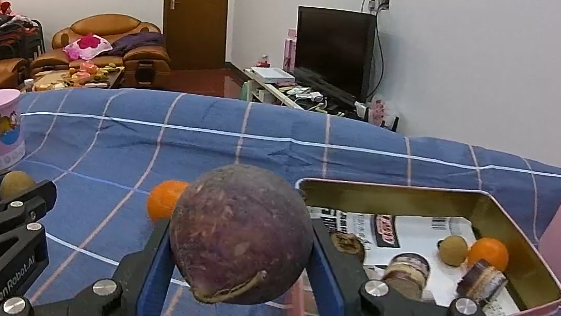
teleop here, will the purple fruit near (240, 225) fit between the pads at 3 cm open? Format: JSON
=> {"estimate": false}
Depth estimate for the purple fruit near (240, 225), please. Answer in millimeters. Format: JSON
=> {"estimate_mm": 88}
